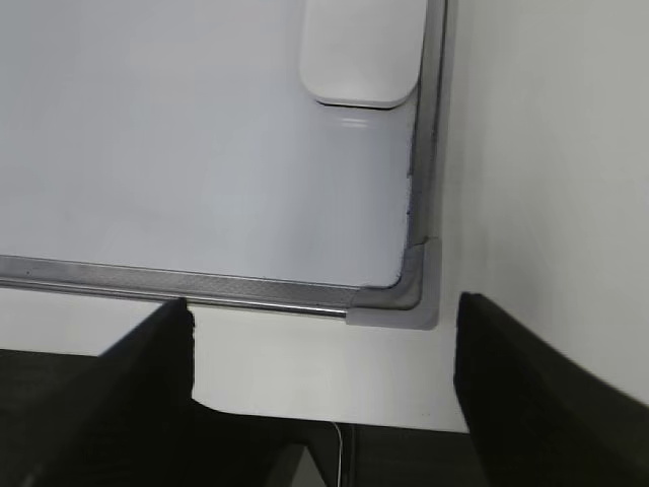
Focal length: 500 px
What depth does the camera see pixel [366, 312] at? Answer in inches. Roughly 10.1 in.
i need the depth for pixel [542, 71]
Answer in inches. Roughly 10.9 in.
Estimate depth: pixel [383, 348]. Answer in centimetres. Roughly 26.9 cm.
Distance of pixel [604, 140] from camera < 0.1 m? Nope.
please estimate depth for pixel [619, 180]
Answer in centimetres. Roughly 26.7 cm.
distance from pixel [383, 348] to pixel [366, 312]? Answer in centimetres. Roughly 2.6 cm.
